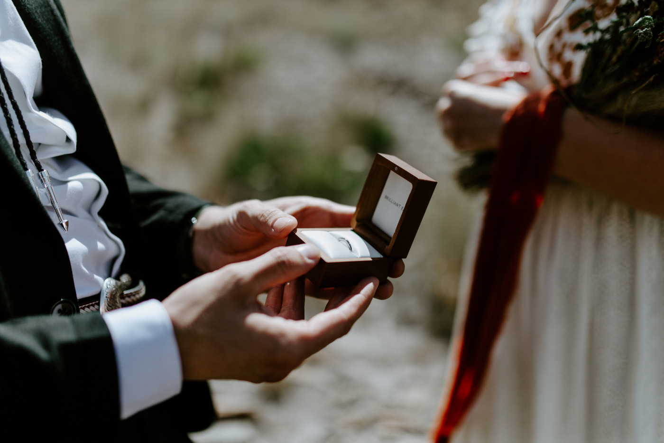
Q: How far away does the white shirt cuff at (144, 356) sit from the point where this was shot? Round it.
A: 0.44 meters from the camera.
